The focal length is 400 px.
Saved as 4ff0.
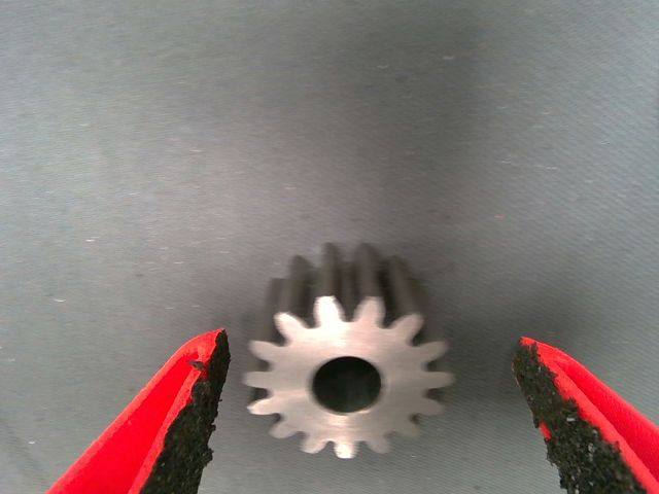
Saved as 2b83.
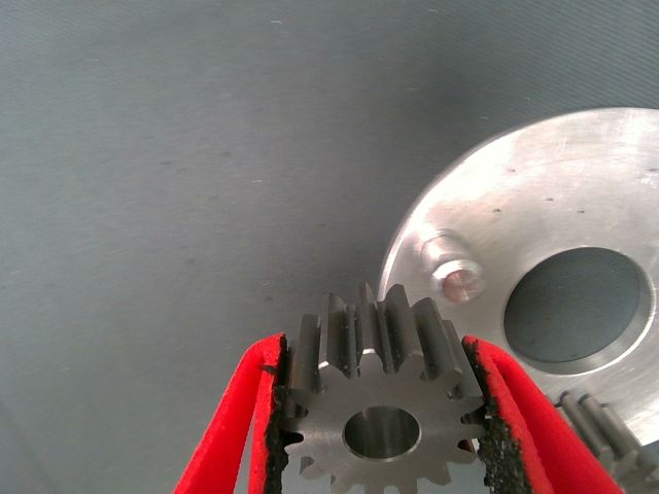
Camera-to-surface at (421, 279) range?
149 millimeters

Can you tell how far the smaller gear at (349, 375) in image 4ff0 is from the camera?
93 millimeters

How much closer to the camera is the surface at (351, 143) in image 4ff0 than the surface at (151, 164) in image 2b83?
54 millimeters

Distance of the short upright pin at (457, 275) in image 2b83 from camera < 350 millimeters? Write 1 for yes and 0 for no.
1

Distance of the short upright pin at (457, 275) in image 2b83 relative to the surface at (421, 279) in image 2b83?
14 millimeters

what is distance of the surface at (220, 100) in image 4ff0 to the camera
86 millimeters

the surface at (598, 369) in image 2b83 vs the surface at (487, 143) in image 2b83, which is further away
the surface at (598, 369) in image 2b83

